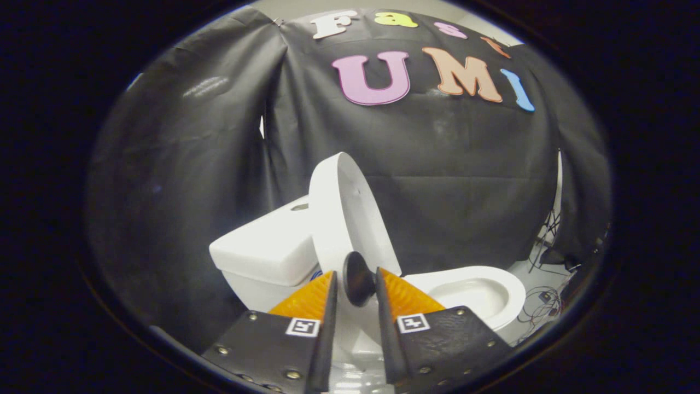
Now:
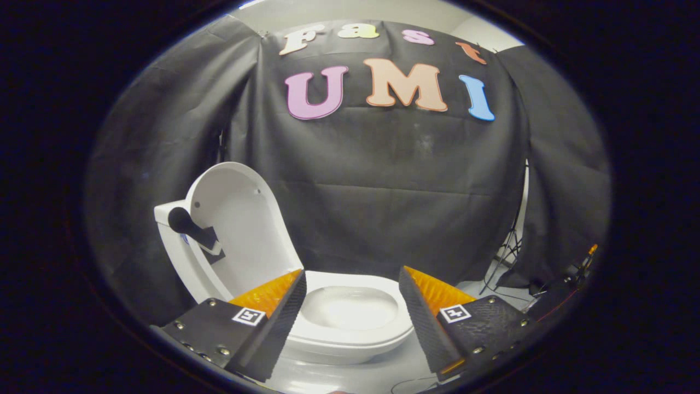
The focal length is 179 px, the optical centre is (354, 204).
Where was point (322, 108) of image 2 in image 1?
[388, 93]
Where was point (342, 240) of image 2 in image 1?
[424, 233]
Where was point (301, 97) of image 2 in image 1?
[359, 81]
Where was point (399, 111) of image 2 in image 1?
[466, 101]
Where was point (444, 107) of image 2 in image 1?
[500, 98]
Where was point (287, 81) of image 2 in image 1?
[336, 64]
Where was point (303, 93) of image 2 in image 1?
[360, 77]
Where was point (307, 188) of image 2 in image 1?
[385, 180]
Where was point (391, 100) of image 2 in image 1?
[459, 90]
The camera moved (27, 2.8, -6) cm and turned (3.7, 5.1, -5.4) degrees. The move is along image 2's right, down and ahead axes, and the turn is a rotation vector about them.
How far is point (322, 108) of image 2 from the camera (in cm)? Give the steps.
Same point in image 1: (388, 93)
Lens distortion: too large to triangulate
Estimated depth ≈ 68.1 cm
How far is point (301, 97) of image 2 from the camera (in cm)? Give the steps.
Same point in image 1: (359, 81)
Lens distortion: too large to triangulate
Estimated depth ≈ 67.9 cm
